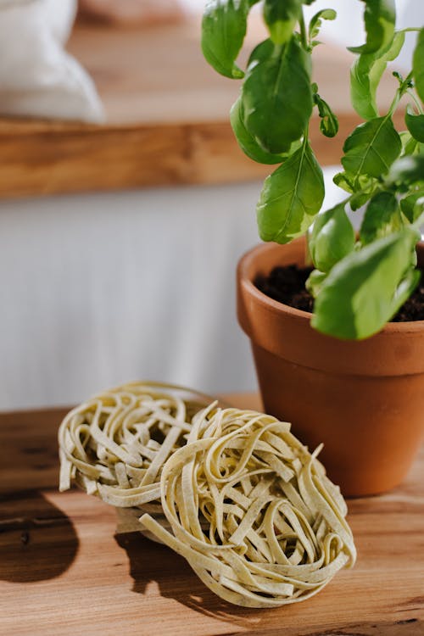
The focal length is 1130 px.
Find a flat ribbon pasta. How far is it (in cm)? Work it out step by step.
Pixel: (252, 510)
Edges: (187, 437), (321, 587)
Apparent size = √((321 - 187)² + (587 - 437)²) = 201 px
True size ≈ 7.9 cm
Distance = focal length × true size / apparent size = 1130 × 7.9 / 201 = 44.4 cm
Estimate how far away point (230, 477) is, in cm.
44.5
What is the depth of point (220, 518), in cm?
43.4
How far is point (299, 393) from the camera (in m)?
0.478
